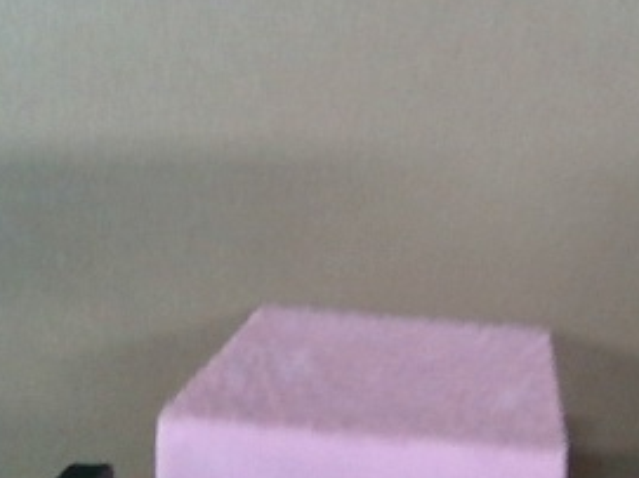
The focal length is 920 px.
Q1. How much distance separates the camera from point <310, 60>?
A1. ~18.0 centimeters.

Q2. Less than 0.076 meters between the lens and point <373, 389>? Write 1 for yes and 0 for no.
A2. 0

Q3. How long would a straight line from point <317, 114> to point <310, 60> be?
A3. ~1.1 centimeters.

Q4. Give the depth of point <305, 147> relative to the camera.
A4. ~18.4 centimeters.

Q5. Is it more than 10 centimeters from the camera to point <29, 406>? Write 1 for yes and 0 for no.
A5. 1

